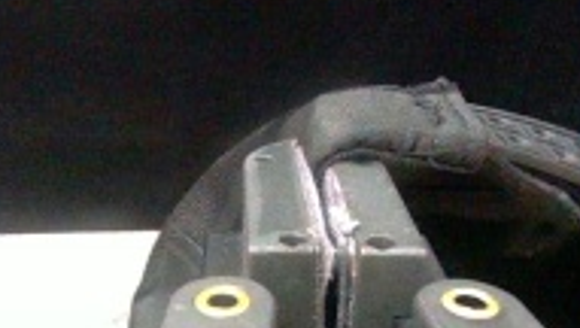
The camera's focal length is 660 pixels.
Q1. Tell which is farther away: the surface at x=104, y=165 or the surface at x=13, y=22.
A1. the surface at x=104, y=165

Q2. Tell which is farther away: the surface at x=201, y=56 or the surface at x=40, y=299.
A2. the surface at x=40, y=299

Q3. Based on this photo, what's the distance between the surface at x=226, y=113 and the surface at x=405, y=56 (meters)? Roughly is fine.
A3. approximately 0.4 metres

